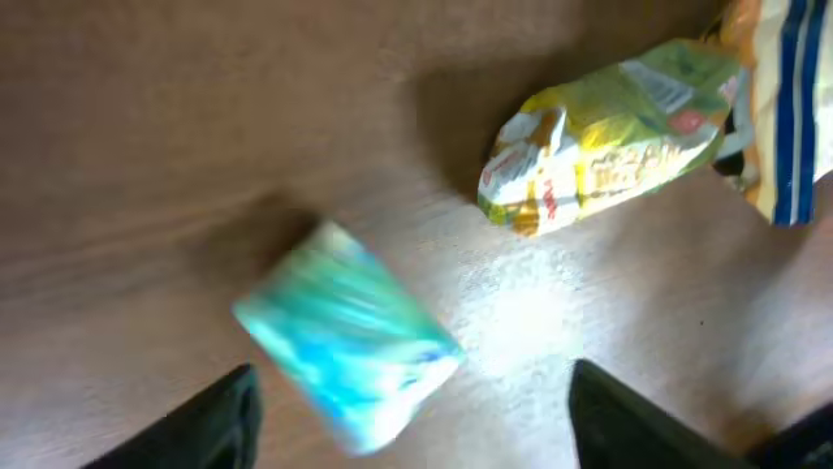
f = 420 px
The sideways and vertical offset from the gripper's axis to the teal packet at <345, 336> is 2.4 cm to the left and 2.5 cm down.
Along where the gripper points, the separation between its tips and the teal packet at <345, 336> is 4.7 cm.
